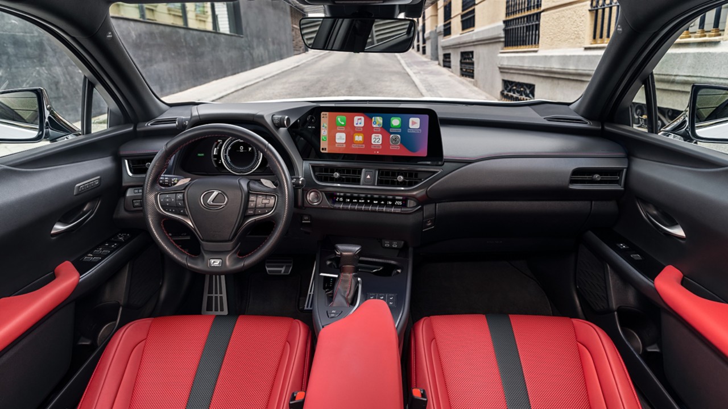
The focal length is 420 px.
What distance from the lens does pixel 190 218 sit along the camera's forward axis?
70.7 inches

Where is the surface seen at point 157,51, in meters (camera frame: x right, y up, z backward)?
(-4.64, 3.44, -9.52)

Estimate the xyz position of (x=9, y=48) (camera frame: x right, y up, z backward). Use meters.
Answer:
(-2.30, 1.02, -2.75)

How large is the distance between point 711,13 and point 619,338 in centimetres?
273

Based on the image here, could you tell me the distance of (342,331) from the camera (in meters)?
1.29

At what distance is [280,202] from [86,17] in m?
1.34

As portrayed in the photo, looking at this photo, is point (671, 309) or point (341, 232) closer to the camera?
point (671, 309)

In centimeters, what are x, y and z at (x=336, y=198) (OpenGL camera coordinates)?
(-15, 3, -229)

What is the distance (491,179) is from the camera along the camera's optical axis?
89.1 inches

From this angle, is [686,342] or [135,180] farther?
[135,180]

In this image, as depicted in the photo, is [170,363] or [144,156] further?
[144,156]

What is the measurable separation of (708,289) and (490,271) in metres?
1.51

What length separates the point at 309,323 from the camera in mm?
2705

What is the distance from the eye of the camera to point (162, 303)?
2621 mm

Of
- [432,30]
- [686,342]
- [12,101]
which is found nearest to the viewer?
[686,342]

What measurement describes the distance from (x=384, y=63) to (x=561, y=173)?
8.57 meters

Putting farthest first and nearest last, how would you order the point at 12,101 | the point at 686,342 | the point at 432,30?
the point at 432,30
the point at 12,101
the point at 686,342

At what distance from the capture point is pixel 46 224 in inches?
74.8

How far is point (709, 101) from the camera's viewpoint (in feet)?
6.55

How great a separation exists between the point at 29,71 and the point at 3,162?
1.79m

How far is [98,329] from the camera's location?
7.18 ft

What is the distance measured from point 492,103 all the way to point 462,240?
0.88 metres

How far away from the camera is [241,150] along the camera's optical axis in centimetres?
228
